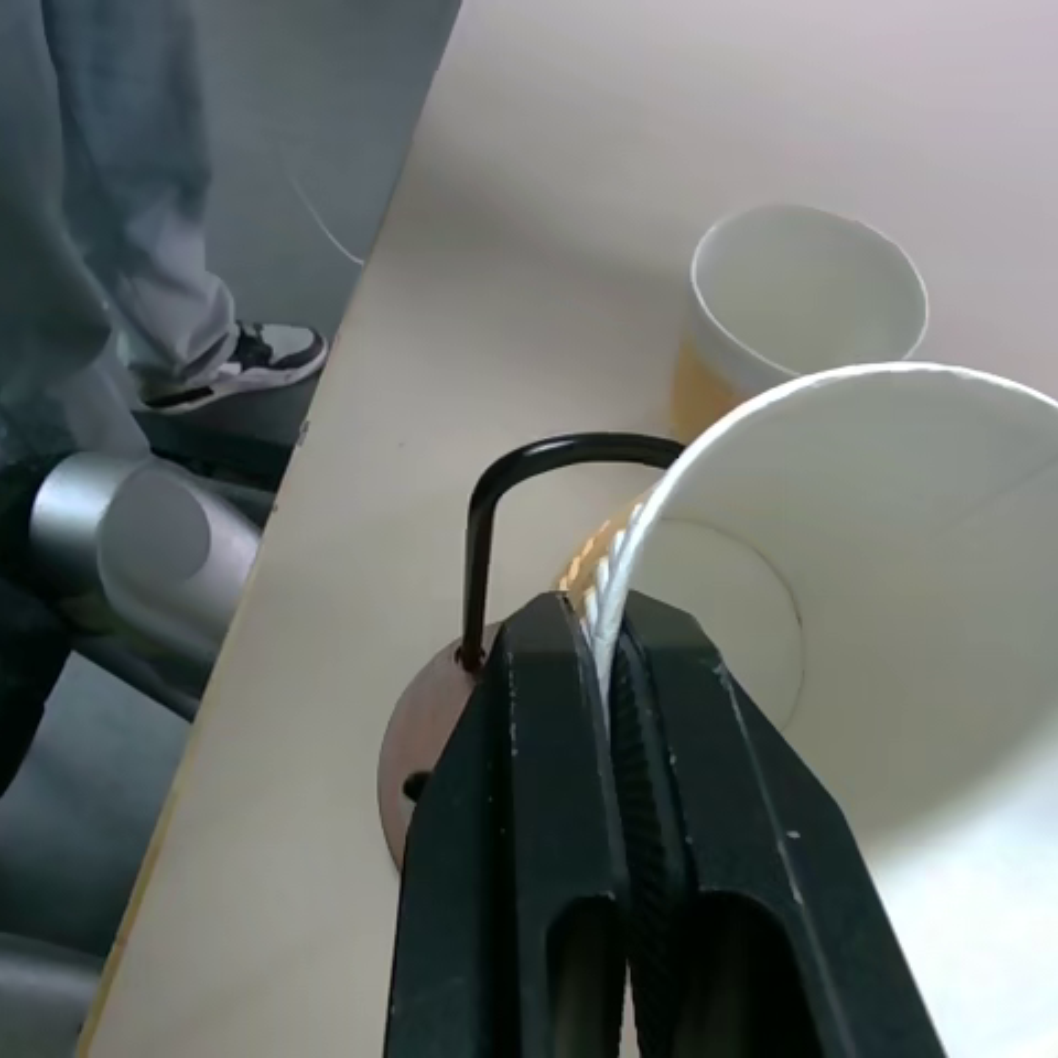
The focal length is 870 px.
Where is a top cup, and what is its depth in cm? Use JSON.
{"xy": [799, 292], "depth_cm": 28.9}
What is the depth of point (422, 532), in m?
0.306
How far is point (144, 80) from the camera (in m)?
0.733
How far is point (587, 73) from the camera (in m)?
0.431
